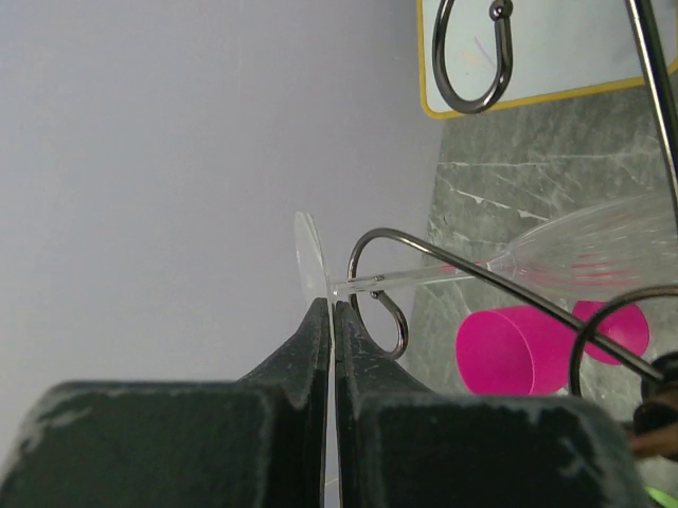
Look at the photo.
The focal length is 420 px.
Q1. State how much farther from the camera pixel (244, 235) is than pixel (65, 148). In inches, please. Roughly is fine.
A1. 5

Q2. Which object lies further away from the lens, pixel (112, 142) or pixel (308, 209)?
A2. pixel (308, 209)

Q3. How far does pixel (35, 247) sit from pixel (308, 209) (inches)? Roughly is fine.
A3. 12

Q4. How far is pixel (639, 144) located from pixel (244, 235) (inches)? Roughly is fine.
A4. 17

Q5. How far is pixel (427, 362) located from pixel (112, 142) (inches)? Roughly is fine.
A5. 21

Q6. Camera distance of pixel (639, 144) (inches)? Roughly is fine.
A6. 15

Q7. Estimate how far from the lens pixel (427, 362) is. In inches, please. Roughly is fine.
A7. 26

